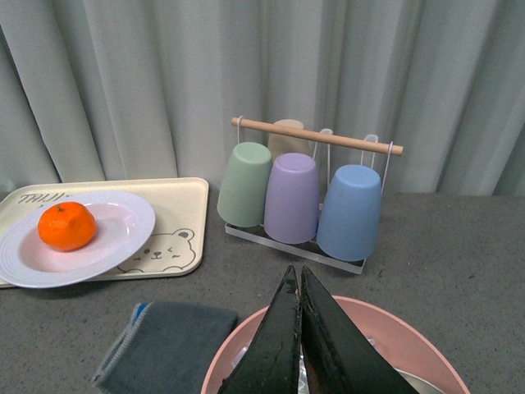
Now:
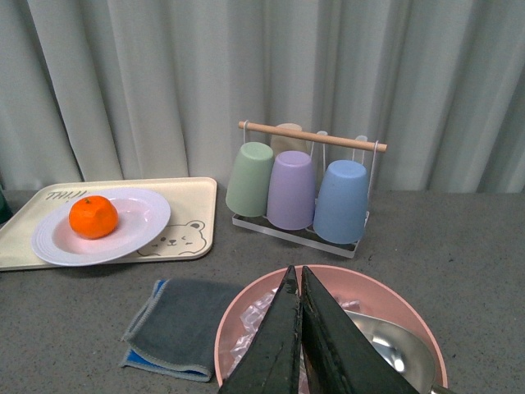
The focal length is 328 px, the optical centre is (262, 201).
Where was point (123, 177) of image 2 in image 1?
[105, 177]
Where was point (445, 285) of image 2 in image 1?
[466, 307]
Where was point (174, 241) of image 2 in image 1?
[159, 254]
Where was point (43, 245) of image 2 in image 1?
[6, 262]
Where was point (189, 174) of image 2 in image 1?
[177, 174]
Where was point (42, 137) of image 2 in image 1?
[11, 134]
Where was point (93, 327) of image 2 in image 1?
[60, 362]
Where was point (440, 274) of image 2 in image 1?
[461, 294]
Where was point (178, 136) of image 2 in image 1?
[165, 133]
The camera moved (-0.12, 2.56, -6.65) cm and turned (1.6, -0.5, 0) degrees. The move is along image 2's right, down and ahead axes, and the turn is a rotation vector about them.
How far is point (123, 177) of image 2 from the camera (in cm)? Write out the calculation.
Match in image 1: (105, 177)
Lens distortion: small
Corrected for the turn = (105, 177) rotated by (-1.6, 0.5, 0) degrees = (109, 186)
Parallax in x = 109 - 123 = -14 px
Pixels from centre = 109 - 262 = -153 px
Depth = (focal length · move right - pixels from centre · move ahead) / parallax = (328 · (-0.12) - (-153) · (-6.65)) / (-14) = (-39.36 - 1017.45) / (-14) = -1056.81 / (-14) = 75.5 cm
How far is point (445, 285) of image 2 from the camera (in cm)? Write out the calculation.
Match in image 1: (466, 307)
Lens distortion: small
Corrected for the turn = (466, 307) rotated by (-1.6, 0.5, 0) degrees = (472, 318)
Parallax in y = 318 - 285 = 33 px
Pixels from centre = 318 - 201 = 117 px
Depth = (focal length · move down - pixels from centre · move ahead) / parallax = (328 · 2.56 - 117 · (-6.65)) / 33 = (839.68 - (-778.05)) / 33 = 1617.73 / 33 = 49.0 cm
